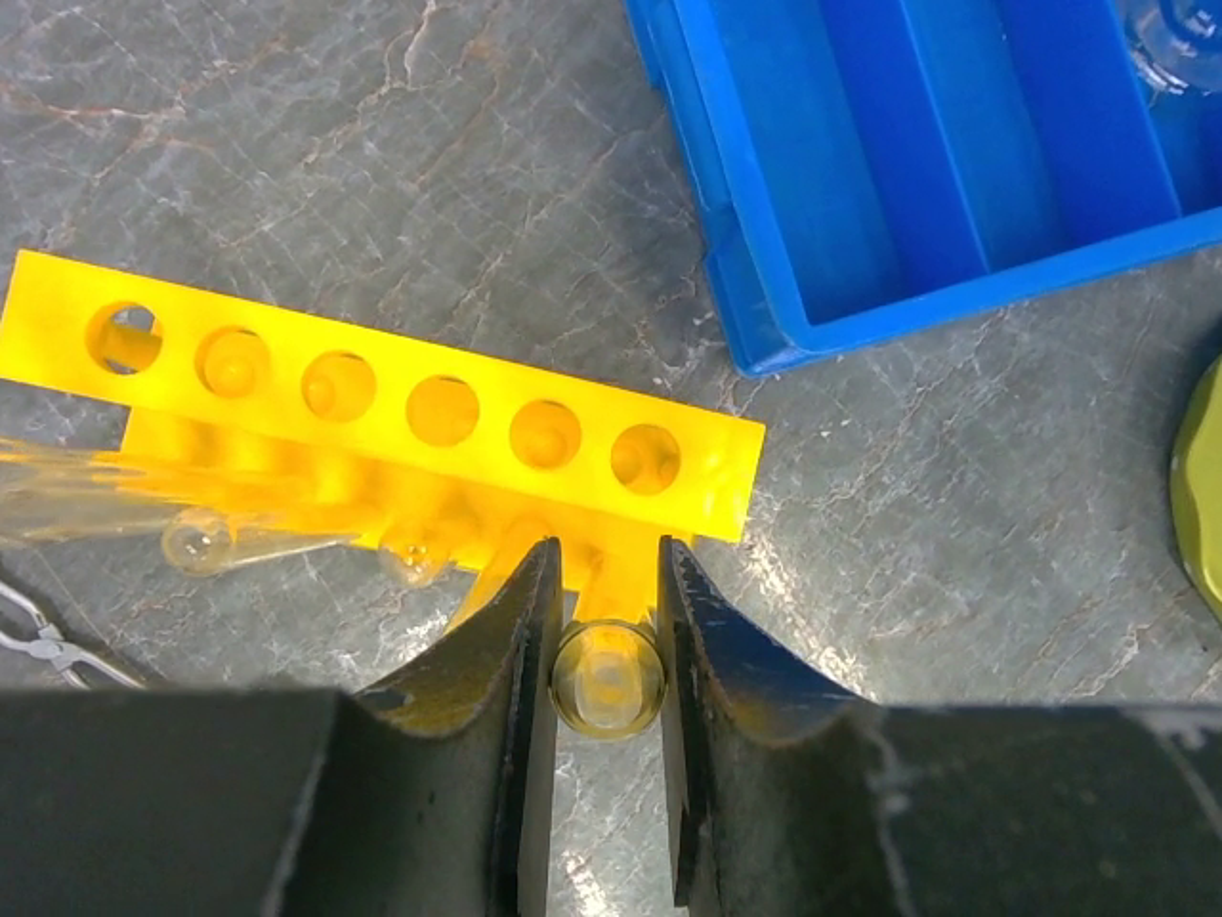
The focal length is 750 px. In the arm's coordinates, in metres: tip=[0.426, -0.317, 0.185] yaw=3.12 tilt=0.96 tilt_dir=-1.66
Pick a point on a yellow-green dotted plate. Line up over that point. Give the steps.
Yellow-green dotted plate: pixel (1194, 553)
Where the gripper would land: (585, 537)
Offset right in the picture ~ 0.268 m
Offset up in the picture ~ -0.010 m
Picture right, in the arm's axes = (cos(yaw), sin(yaw)) = (cos(3.12), sin(3.12)) = (-1.000, 0.022)
Picture up, in the arm's axes = (-sin(yaw), cos(yaw)) = (-0.022, -1.000)
Move = offset right * picture right + offset up * picture up = 0.268 * (-1.000, 0.022) + (-0.010) * (-0.022, -1.000) = (-0.268, 0.016) m
New position = tip + move = (0.426, -0.317) + (-0.268, 0.016) = (0.158, -0.301) m
Length of the move = sqrt((-0.268)**2 + 0.016**2) = 0.268 m
Lined up before moving (within 0.02 m)? 0.268 >= 0.02, so no
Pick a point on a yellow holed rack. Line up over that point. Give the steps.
Yellow holed rack: pixel (440, 453)
Where the gripper would land: (585, 537)
Offset right in the picture ~ -0.047 m
Offset up in the picture ~ 0.027 m
Picture right, in the arm's axes = (cos(yaw), sin(yaw)) = (cos(3.12), sin(3.12)) = (-1.000, 0.022)
Picture up, in the arm's axes = (-sin(yaw), cos(yaw)) = (-0.022, -1.000)
Move = offset right * picture right + offset up * picture up = -0.047 * (-1.000, 0.022) + 0.027 * (-0.022, -1.000) = (0.046, -0.028) m
New position = tip + move = (0.426, -0.317) + (0.046, -0.028) = (0.472, -0.345) m
Length of the move = sqrt(0.046**2 + (-0.028)**2) = 0.054 m
Lined up before moving (within 0.02 m)? 0.054 >= 0.02, so no
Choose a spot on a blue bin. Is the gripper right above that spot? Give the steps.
Blue bin: pixel (909, 163)
Where the gripper would land: (585, 537)
Offset right in the picture ~ 0.131 m
Offset up in the picture ~ 0.150 m
Picture right, in the arm's axes = (cos(yaw), sin(yaw)) = (cos(3.12), sin(3.12)) = (-1.000, 0.022)
Picture up, in the arm's axes = (-sin(yaw), cos(yaw)) = (-0.022, -1.000)
Move = offset right * picture right + offset up * picture up = 0.131 * (-1.000, 0.022) + 0.150 * (-0.022, -1.000) = (-0.134, -0.147) m
New position = tip + move = (0.426, -0.317) + (-0.134, -0.147) = (0.292, -0.464) m
Length of the move = sqrt((-0.134)**2 + (-0.147)**2) = 0.199 m
Lined up (within 0.02 m)? 0.199 >= 0.02, so no
